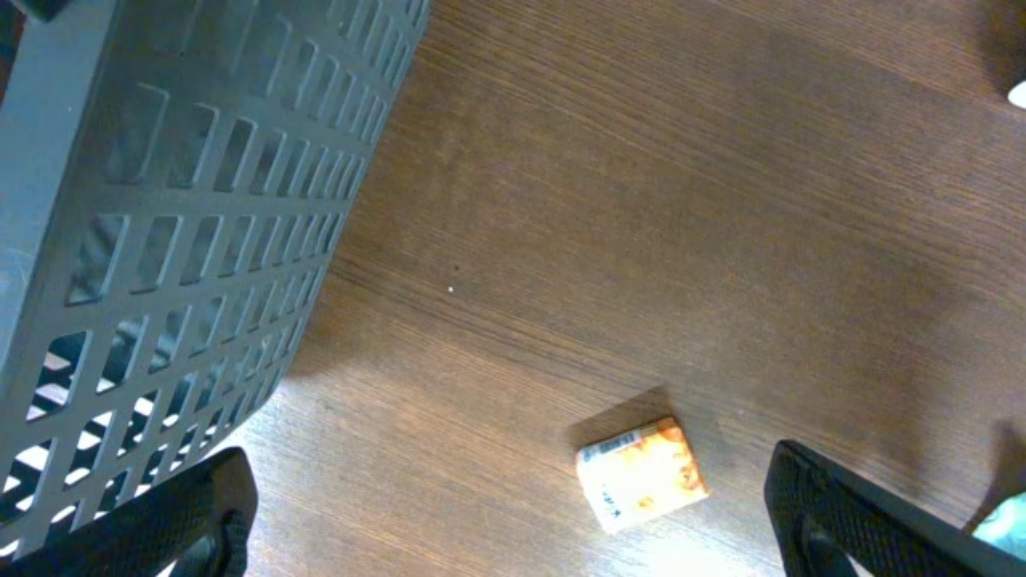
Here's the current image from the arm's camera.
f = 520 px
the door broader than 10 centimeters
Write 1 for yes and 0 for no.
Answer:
I can't find the door in this picture.
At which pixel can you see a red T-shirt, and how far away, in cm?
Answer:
I can't find the red T-shirt in this picture.
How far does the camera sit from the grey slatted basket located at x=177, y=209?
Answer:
around 16.3 centimeters
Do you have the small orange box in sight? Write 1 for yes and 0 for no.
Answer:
1
